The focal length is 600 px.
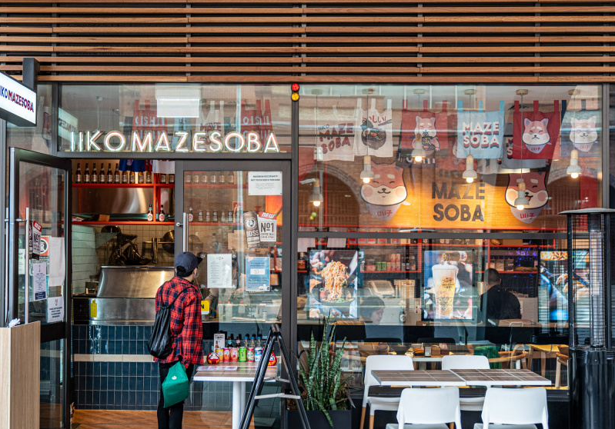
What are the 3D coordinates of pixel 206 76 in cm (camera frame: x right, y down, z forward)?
(-98, -135, 584)

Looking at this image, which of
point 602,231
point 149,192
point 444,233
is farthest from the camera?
point 149,192

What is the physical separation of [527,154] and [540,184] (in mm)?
312

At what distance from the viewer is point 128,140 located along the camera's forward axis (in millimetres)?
5835

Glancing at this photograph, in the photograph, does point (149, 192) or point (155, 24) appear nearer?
point (155, 24)

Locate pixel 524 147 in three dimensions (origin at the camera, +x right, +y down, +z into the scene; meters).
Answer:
(2.12, -0.66, 5.86)

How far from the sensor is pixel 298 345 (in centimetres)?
580

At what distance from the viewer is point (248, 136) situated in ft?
19.2

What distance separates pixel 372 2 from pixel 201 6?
1673 millimetres

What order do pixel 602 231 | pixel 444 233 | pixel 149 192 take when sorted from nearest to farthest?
pixel 602 231, pixel 444 233, pixel 149 192

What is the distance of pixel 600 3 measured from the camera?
19.3 ft

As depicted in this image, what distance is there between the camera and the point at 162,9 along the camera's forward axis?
5812mm

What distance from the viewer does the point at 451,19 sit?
5776mm

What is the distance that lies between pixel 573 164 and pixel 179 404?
431cm

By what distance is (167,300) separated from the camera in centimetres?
507

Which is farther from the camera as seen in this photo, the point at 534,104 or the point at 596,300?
the point at 534,104

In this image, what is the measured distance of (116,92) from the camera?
5.91 meters

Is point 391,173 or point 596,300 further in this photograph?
point 391,173

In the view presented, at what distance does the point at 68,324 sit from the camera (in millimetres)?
5898

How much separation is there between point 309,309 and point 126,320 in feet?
8.97

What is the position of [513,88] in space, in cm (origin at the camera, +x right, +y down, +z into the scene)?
(202, -123, 589)

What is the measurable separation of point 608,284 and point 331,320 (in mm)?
2470

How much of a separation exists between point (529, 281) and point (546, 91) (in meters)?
1.87
